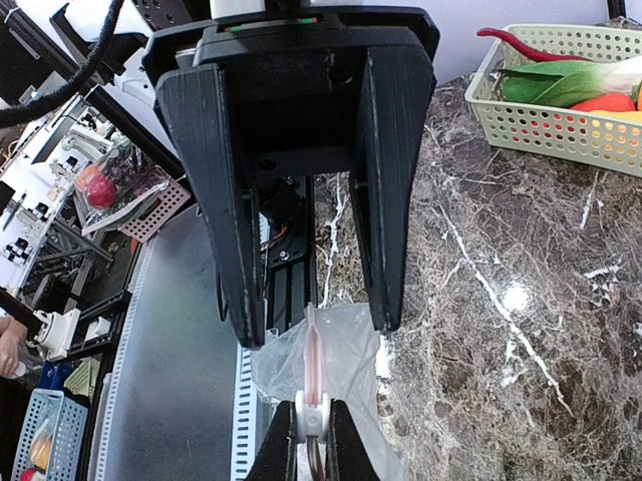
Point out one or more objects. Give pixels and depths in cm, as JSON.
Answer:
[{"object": "pale green basket", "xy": [562, 124], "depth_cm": 28.7}]

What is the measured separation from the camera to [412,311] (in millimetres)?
348

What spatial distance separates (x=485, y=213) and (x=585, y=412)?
23.9cm

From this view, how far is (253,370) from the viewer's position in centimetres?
41.2

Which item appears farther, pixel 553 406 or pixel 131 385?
pixel 131 385

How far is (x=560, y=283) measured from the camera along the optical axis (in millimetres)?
269

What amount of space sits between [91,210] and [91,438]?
19.91 inches

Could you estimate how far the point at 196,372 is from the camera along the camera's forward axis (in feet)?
1.551

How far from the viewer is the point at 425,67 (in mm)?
85

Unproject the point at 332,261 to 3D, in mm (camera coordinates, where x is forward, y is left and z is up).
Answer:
(451, -28, -26)

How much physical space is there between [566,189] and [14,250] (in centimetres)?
363.6

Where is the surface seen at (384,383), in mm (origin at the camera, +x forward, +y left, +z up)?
(320, -73, -142)

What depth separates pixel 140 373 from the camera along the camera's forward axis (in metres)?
0.547

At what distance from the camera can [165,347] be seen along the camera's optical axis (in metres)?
0.549

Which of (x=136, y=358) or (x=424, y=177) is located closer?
(x=424, y=177)

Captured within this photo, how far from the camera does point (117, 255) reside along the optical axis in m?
3.102

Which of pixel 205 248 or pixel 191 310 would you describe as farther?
pixel 205 248

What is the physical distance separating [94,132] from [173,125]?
4.124 ft
